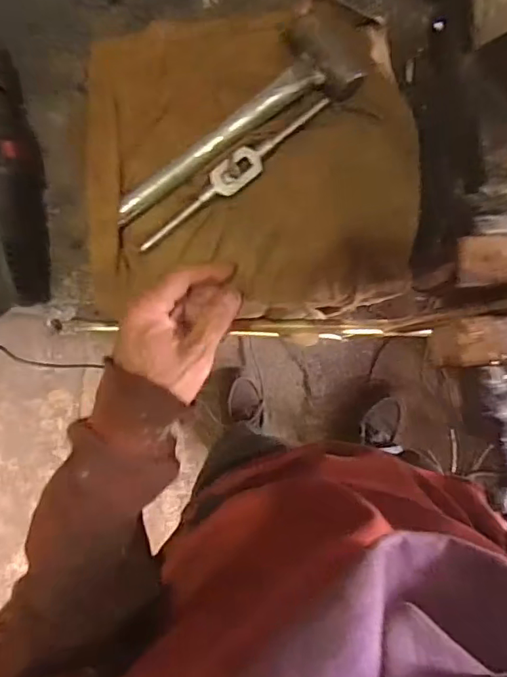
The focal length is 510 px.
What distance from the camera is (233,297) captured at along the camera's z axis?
39.1cm

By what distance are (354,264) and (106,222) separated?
215mm

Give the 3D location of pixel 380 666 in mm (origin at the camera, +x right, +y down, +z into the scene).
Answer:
(47, 121, 192)

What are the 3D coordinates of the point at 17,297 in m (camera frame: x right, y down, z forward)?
(-0.201, -0.035, 0.425)

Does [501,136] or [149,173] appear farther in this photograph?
[149,173]

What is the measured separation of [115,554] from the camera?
1.175 feet

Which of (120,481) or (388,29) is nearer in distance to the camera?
(120,481)

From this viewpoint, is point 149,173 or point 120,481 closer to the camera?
point 120,481

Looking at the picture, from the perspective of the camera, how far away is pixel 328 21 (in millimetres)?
438

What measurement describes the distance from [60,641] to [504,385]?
0.299m

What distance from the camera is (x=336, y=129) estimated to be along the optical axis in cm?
40.7

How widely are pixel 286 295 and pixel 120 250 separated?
15.3 centimetres

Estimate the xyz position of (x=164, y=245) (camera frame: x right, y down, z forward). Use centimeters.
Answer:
(-8.1, -8.3, 45.8)

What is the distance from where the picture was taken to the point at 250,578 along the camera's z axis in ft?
1.102

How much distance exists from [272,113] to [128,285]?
0.194 m

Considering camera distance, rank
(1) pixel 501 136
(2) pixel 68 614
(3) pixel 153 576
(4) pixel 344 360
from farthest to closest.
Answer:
(4) pixel 344 360 → (3) pixel 153 576 → (2) pixel 68 614 → (1) pixel 501 136

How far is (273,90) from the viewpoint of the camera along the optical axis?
0.446 meters

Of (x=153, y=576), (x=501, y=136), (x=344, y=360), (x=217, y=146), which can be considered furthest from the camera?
(x=344, y=360)

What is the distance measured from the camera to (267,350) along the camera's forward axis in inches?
51.81

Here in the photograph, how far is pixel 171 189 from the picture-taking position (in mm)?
453

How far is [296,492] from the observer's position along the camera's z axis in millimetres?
397

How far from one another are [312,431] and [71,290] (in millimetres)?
946

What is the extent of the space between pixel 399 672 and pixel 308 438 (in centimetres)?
113.4
